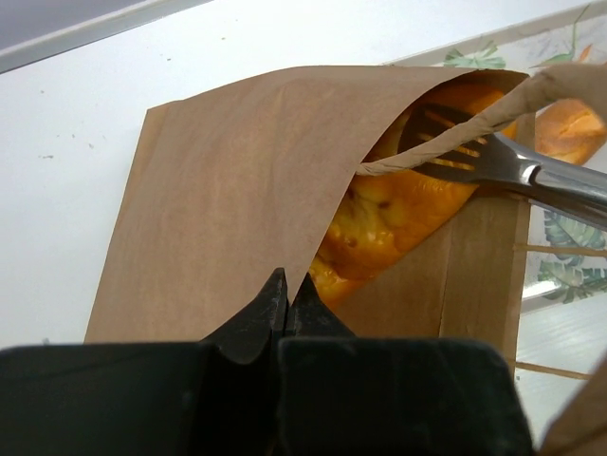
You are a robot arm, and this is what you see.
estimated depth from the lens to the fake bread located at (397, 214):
9.7 inches
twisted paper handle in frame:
true
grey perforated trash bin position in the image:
no grey perforated trash bin in this image
